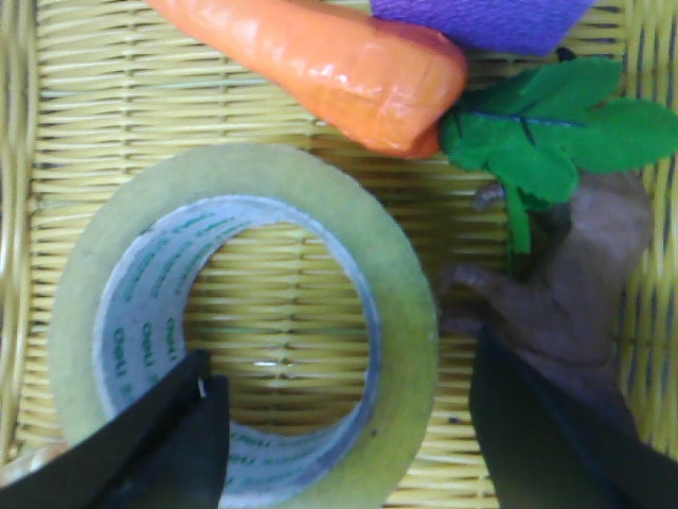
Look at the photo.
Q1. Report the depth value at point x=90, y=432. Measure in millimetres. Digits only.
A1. 146

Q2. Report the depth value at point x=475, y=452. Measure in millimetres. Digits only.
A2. 184

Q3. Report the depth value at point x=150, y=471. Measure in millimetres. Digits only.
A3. 77

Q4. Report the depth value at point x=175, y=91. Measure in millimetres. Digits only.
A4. 201

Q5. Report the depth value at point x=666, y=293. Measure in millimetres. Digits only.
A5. 163

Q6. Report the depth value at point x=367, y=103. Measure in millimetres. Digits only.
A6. 157

